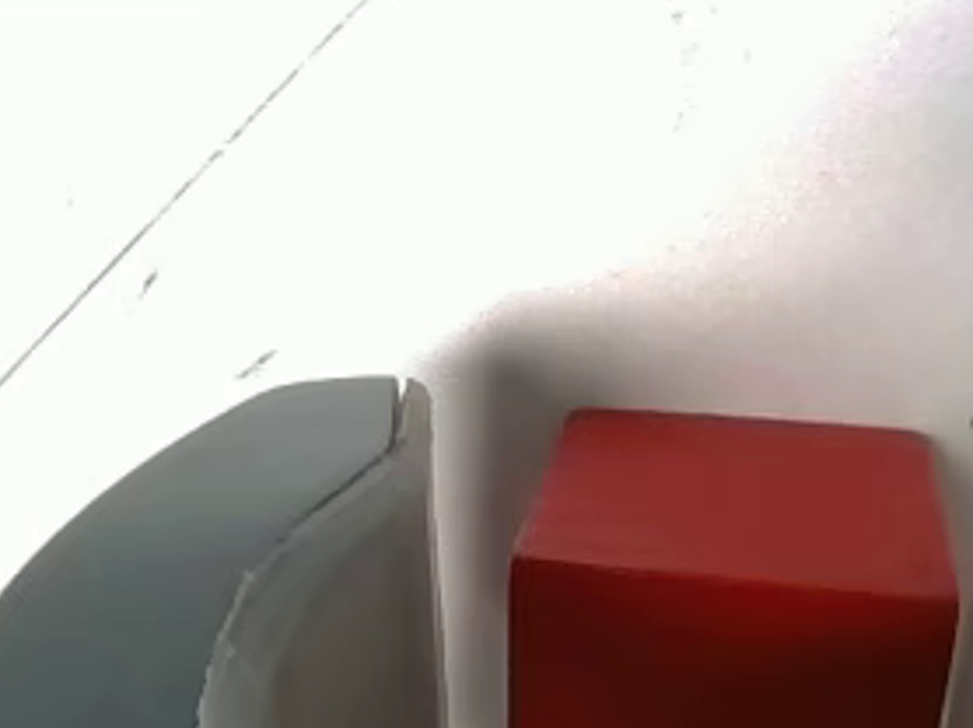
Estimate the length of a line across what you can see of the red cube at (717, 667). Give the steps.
True size ≈ 4.0 cm
Edges: (510, 653), (950, 683)
Size in pixels = √((950 − 510)² + (683 − 653)²) = 441 px
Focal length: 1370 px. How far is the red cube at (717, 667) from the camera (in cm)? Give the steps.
Depth = focal length × true size / size in pixels = 1370 × 4.0 / 441 = 12.4 cm
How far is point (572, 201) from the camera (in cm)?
15.1
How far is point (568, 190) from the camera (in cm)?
15.1
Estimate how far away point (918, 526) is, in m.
0.131
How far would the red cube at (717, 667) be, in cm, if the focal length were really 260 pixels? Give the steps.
Depth = focal length × true size / size in pixels = 260 × 4.0 / 441 = 2.4 cm
